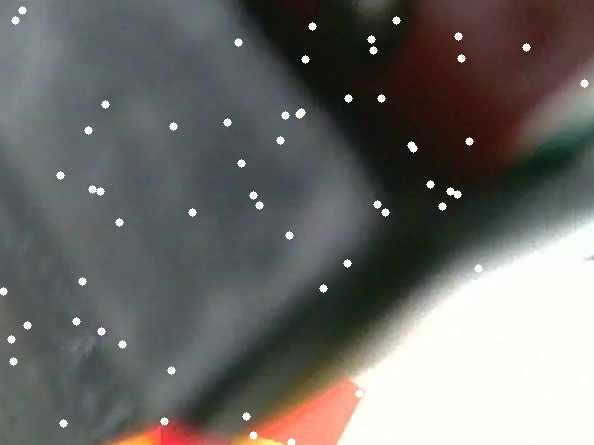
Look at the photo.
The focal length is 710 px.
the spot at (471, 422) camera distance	14.7 centimetres
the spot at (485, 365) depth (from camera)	15.0 centimetres
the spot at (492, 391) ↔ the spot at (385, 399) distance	2.1 centimetres
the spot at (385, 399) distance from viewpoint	14.6 centimetres
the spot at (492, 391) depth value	14.9 centimetres
